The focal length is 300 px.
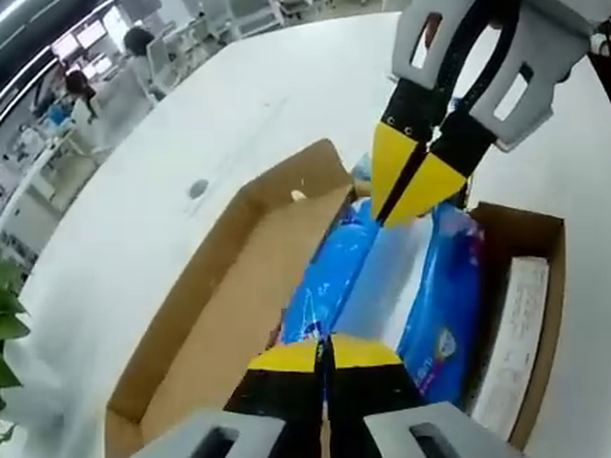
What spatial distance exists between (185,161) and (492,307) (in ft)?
1.739

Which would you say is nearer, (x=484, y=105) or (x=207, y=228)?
(x=484, y=105)

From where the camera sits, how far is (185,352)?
26.0 centimetres

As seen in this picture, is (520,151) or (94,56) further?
(94,56)

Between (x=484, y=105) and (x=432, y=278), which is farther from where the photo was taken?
(x=432, y=278)

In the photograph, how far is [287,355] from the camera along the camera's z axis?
0.093 metres

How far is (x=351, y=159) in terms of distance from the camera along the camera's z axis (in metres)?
0.356

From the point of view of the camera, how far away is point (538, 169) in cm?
24.5

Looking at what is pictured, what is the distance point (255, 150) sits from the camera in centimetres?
44.5

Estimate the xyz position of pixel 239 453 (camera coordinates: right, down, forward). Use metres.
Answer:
(-0.014, 0.046, 0.047)

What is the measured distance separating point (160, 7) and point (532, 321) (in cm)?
411.0

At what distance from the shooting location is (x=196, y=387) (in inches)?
8.22

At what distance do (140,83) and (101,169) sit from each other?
1254 mm

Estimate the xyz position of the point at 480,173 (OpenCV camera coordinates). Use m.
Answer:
(0.187, -0.057, 0.274)

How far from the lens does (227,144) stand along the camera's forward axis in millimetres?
490

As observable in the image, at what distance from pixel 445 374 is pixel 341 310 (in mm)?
58

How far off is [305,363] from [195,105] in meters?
0.757

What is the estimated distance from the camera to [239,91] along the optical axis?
0.618 m

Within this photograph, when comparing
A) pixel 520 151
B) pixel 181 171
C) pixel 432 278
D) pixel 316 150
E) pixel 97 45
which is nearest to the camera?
pixel 432 278

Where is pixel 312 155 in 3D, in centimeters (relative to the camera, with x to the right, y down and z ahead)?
(0.5, -5.8, 22.8)

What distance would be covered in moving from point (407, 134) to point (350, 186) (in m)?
0.097

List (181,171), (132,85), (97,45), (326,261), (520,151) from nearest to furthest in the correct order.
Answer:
(326,261) < (520,151) < (181,171) < (132,85) < (97,45)

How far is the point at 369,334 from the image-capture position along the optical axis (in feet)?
0.405
